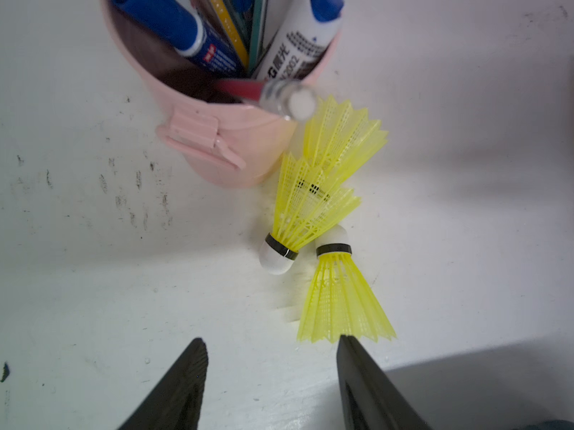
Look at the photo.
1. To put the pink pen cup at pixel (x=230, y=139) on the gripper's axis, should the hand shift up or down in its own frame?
up
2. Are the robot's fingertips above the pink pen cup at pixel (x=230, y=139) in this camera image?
no
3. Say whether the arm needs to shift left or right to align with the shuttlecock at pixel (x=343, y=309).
right
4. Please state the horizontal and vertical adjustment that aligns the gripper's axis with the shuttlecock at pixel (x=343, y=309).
right: 1.8 in, down: 1.7 in
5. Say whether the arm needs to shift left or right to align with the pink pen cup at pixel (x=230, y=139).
left
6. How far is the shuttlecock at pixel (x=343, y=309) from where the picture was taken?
6.6 in
